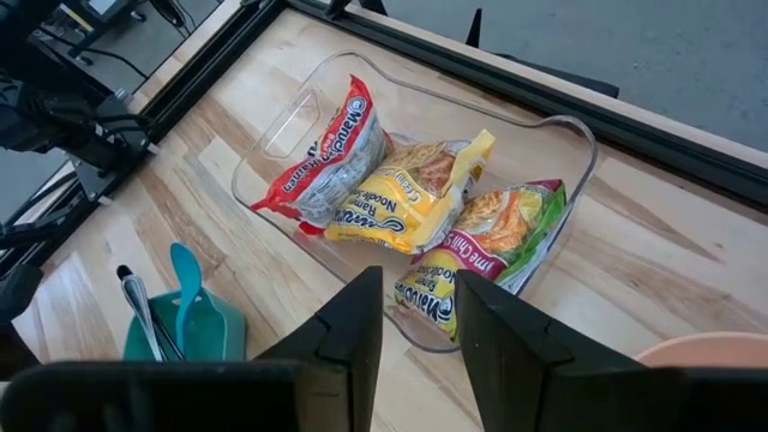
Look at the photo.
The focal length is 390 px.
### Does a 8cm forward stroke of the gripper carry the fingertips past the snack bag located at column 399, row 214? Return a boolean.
False

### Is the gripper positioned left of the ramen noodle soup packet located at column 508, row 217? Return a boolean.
True

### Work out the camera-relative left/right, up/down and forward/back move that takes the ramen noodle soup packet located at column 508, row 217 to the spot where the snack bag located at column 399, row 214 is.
Left: 6.7cm; up: 0.3cm; forward: 4.5cm

